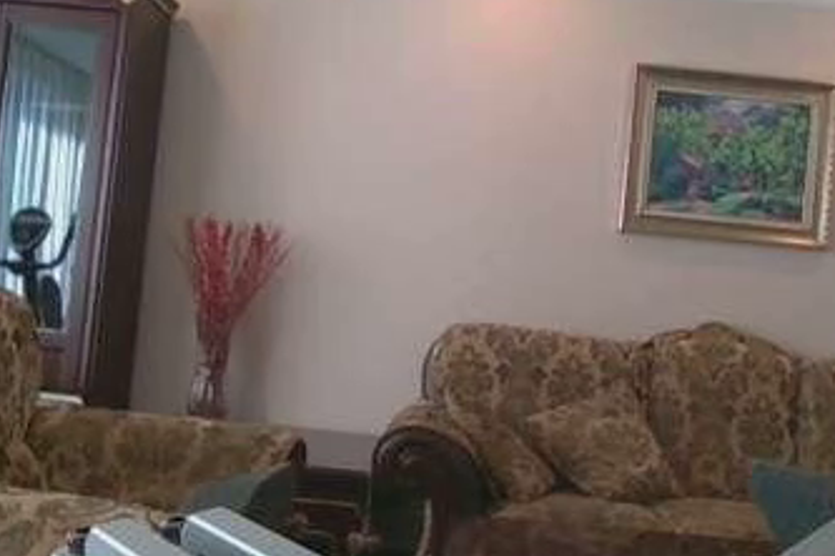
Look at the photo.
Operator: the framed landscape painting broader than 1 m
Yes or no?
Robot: No
